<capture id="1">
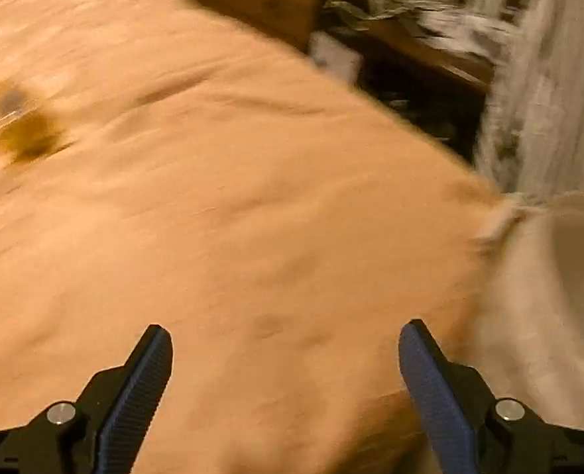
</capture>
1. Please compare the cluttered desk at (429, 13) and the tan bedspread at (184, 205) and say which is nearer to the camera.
the tan bedspread
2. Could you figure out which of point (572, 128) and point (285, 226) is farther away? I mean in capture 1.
point (572, 128)
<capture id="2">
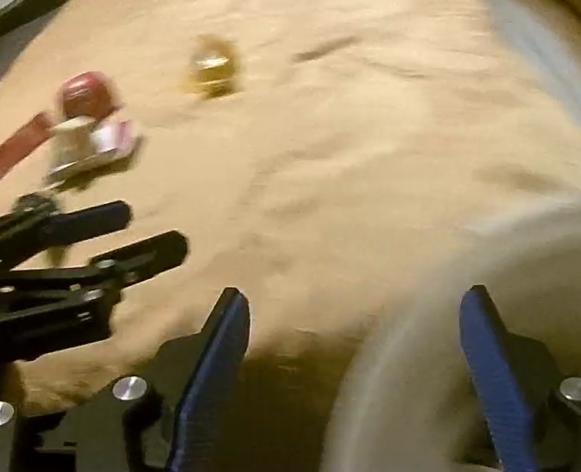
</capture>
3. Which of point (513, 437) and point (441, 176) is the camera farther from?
point (441, 176)
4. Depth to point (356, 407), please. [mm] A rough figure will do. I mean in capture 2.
196mm
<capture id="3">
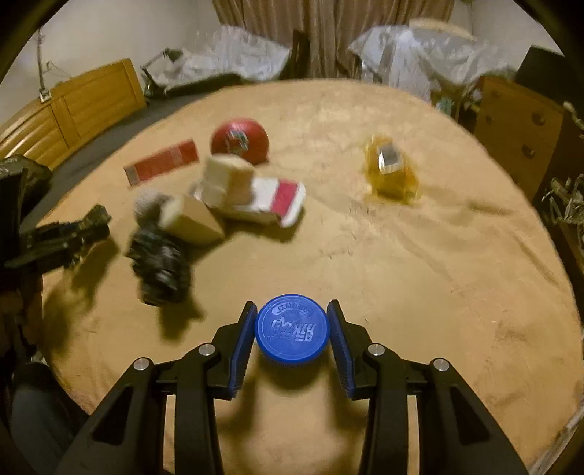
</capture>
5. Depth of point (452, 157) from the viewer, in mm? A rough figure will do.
305mm
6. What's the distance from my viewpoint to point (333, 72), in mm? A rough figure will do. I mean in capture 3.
1776mm
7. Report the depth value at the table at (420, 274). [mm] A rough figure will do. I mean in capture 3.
156mm
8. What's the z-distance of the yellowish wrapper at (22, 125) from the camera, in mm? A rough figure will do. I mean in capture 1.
243mm
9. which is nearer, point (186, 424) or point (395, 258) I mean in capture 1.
point (186, 424)
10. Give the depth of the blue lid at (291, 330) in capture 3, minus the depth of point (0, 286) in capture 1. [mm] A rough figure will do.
-87mm
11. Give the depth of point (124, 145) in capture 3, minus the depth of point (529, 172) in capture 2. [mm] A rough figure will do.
280mm
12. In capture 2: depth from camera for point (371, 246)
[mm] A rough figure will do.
286mm
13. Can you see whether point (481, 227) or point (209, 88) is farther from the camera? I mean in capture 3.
point (209, 88)
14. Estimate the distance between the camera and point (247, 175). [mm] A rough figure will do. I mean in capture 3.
188mm
